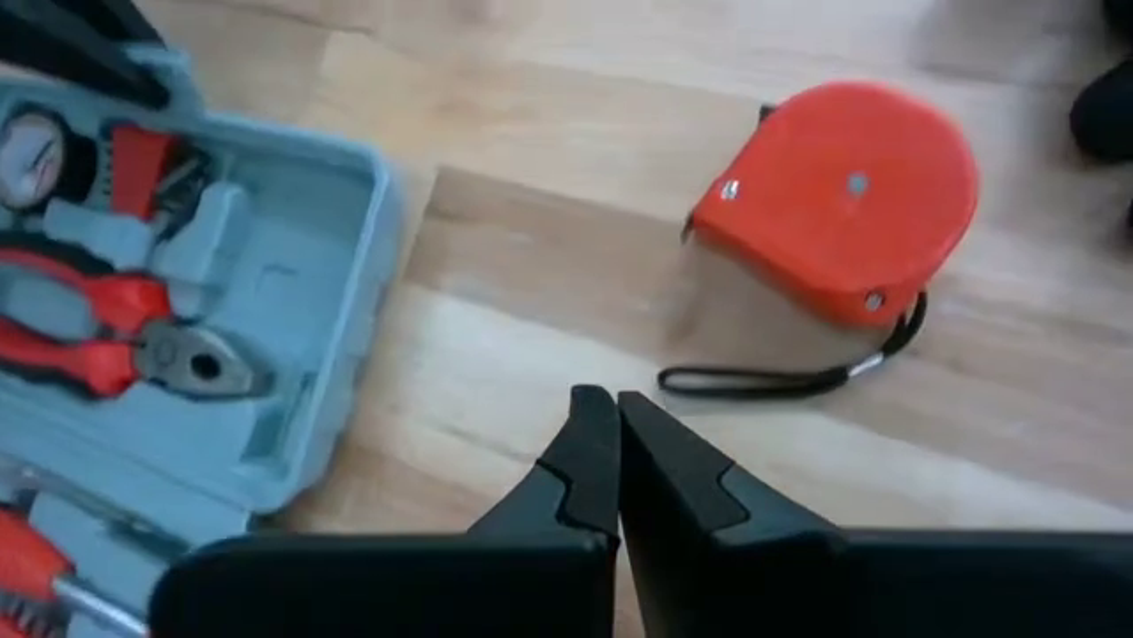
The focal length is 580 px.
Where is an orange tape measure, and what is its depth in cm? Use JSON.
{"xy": [836, 206], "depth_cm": 14.9}
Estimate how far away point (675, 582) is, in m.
0.068
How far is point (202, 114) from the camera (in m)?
0.213
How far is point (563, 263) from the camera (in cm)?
19.0
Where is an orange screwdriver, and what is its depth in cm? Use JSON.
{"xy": [38, 569], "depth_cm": 20.7}
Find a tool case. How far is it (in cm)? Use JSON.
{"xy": [277, 264], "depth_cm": 21.4}
